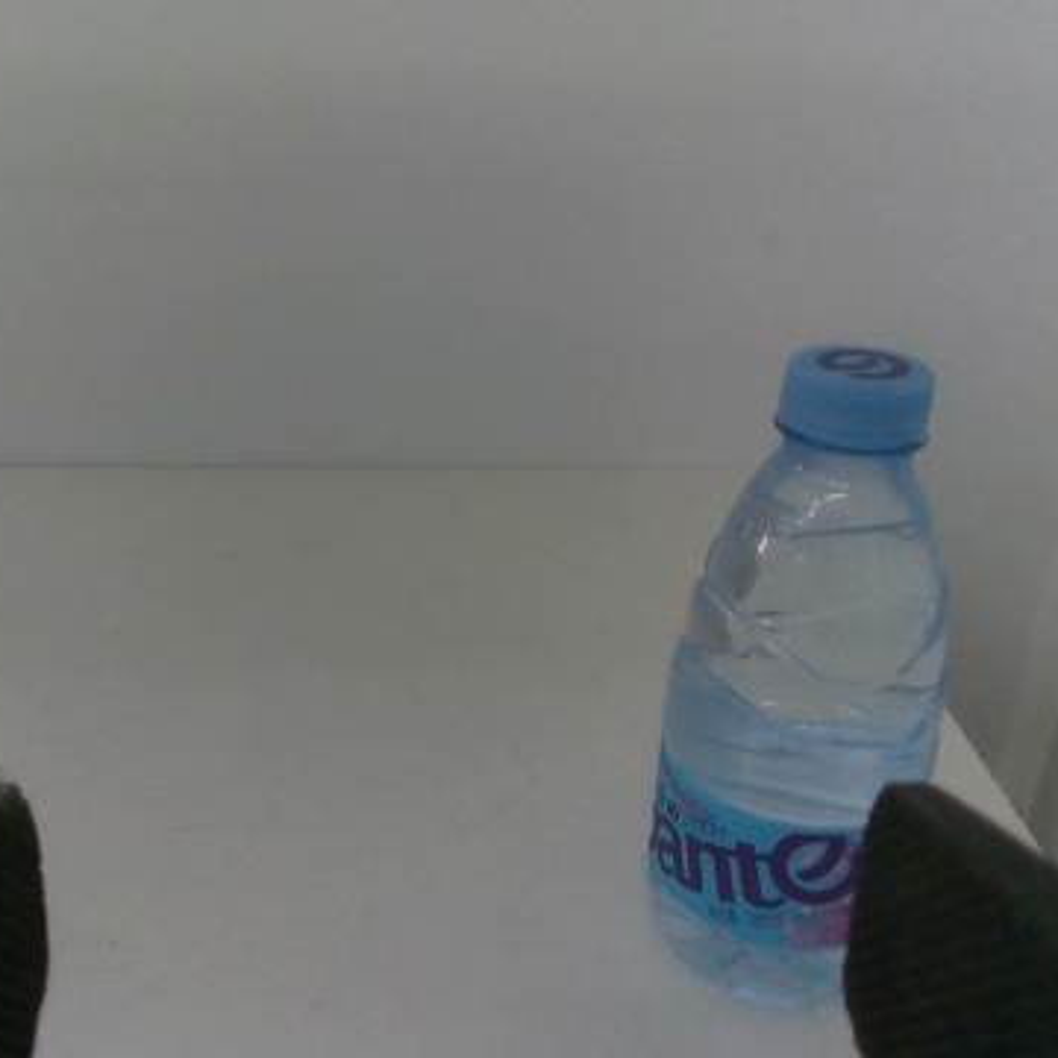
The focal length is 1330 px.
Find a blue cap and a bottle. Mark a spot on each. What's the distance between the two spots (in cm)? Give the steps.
Blue cap: pixel (859, 392), depth ≈ 27.4 cm
Bottle: pixel (806, 686), depth ≈ 29.7 cm
Gap in the image plane ≈ 6.3 cm
Depth gap = 29.7 − 27.4 = 2.3 cm
Distance = √(gap in the image plane² + depth gap²) = √(6.3² + 2.3²) = 6.7 cm
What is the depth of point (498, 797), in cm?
41.2
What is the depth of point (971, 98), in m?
0.561
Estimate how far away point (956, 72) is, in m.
0.557
